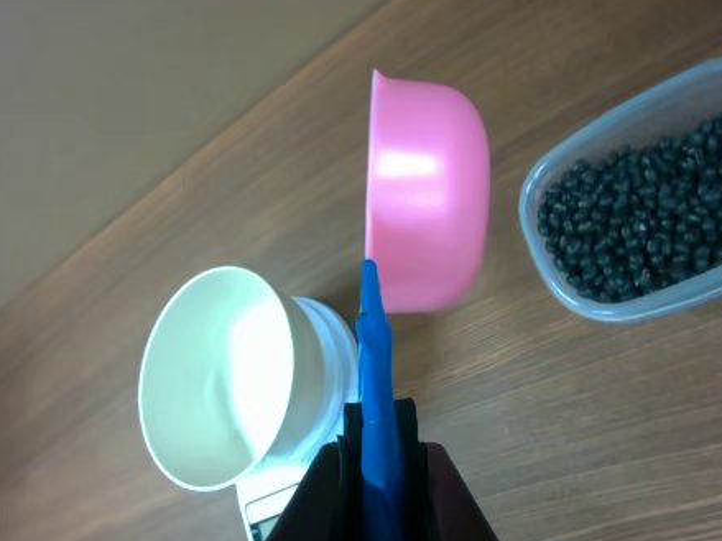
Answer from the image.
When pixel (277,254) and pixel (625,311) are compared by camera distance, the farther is pixel (277,254).
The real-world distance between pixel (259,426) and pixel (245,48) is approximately 37.8 centimeters.
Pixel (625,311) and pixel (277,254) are 34.9 centimeters apart.
